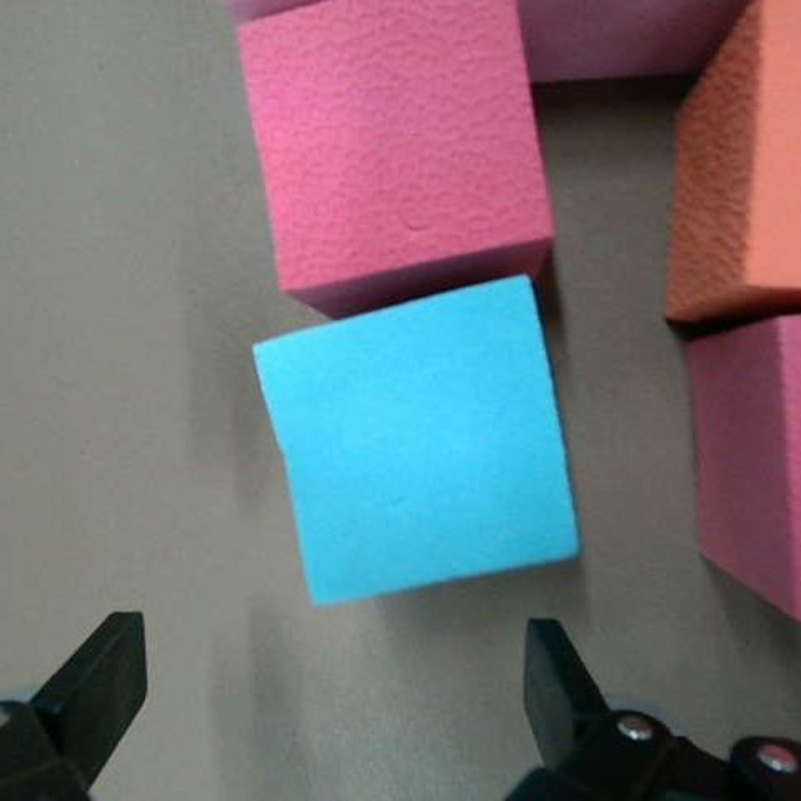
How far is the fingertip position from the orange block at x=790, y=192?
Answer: about 14.4 centimetres
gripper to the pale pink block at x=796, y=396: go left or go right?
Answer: right
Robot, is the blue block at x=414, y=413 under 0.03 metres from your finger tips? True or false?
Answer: false
